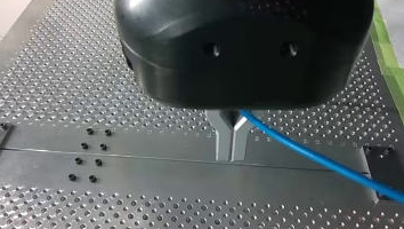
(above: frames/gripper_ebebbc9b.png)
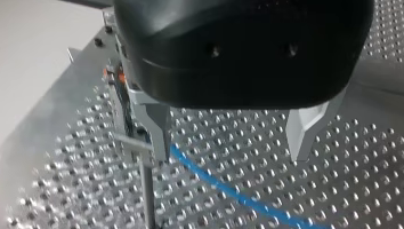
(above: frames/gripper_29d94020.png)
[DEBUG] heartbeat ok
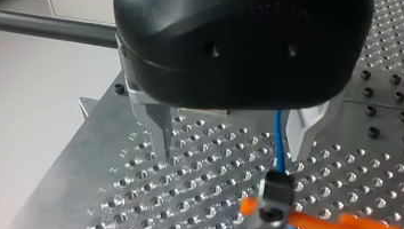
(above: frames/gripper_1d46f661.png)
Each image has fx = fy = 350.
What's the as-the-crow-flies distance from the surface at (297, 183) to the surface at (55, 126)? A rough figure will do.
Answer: 1253 millimetres
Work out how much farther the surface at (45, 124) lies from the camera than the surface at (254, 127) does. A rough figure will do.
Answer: 1039 millimetres
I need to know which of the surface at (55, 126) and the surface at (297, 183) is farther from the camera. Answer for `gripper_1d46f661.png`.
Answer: The surface at (55, 126)
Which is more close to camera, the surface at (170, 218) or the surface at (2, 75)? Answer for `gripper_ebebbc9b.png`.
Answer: The surface at (170, 218)
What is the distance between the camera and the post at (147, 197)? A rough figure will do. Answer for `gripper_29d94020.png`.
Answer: 250 millimetres
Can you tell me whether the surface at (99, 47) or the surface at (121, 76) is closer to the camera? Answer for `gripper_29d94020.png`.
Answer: The surface at (121, 76)
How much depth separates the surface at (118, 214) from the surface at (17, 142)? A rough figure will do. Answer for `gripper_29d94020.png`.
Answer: 46 millimetres
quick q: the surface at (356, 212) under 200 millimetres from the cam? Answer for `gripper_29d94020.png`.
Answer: No
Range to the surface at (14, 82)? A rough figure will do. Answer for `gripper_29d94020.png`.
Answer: 446 millimetres
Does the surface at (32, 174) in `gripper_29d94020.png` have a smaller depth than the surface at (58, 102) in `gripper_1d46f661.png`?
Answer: Yes
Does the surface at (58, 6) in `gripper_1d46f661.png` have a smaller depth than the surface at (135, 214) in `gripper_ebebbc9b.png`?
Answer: No
